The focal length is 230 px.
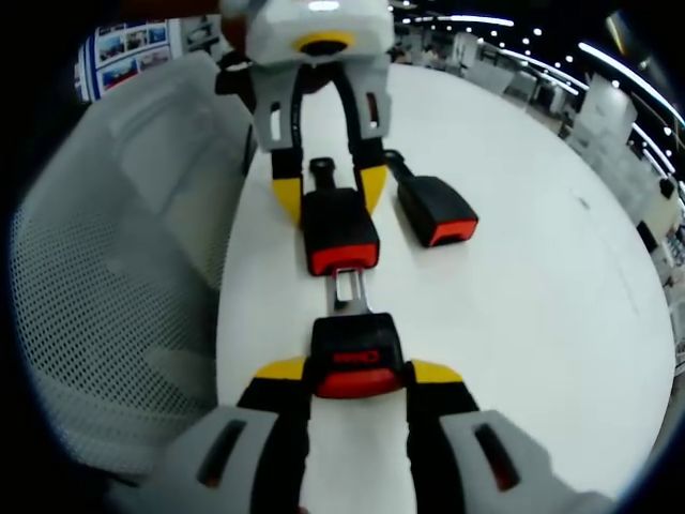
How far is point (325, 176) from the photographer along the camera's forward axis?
223mm

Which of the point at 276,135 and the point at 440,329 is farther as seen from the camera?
the point at 276,135

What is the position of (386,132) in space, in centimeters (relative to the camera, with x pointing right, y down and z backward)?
(2.7, -9.5, -14.4)

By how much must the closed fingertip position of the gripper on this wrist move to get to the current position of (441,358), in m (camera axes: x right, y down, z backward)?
(0.056, 0.002, -0.006)

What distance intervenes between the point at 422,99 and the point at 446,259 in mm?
537

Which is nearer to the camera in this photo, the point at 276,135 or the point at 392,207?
the point at 392,207

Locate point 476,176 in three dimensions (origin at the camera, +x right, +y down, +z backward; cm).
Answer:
(17.0, -11.6, -25.5)

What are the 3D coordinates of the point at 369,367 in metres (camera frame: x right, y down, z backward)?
(0.010, 0.054, -0.107)

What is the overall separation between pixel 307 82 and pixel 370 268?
15.4 centimetres

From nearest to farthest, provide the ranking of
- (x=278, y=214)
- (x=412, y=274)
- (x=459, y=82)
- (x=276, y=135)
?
(x=412, y=274), (x=278, y=214), (x=276, y=135), (x=459, y=82)

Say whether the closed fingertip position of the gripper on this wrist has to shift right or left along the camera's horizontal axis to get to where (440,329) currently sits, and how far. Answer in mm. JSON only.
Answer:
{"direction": "right", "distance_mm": 58}

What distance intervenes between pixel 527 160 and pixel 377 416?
1.675ft

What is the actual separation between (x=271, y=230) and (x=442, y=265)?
147 mm

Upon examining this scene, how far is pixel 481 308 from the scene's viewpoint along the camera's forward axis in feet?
0.497

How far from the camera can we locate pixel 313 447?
0.324 feet

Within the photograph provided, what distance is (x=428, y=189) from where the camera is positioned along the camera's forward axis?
0.184m

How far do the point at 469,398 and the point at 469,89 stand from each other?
1.290 m

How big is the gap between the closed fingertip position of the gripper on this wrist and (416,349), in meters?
0.041

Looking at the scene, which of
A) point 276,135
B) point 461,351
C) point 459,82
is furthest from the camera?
point 459,82

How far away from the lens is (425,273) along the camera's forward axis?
168mm

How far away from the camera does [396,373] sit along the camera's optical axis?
0.107 meters

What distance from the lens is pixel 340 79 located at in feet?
0.384

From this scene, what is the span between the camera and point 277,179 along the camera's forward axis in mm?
153

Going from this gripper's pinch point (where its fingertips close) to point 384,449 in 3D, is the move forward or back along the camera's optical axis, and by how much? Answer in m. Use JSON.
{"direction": "back", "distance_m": 0.026}

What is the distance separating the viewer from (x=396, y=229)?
0.191 meters

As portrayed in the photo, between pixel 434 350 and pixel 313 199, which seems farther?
pixel 313 199

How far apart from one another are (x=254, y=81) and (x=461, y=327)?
0.219m
